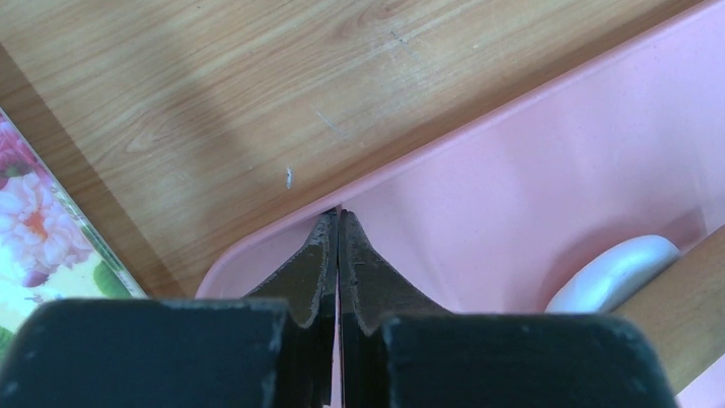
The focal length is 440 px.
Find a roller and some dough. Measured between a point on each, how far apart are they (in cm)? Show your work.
Roller: pixel (705, 295), depth ≈ 15.6 cm
Dough: pixel (613, 272), depth ≈ 16.6 cm
Offset in the image plane ≈ 2.7 cm
Depth offset = 16.6 − 15.6 = 1.0 cm
Straight-line distance = √(offset in the image plane² + depth offset²) = √(2.7² + 1.0²) = 2.9 cm
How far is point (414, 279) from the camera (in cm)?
16.5
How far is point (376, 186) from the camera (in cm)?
15.3
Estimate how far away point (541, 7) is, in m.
0.148
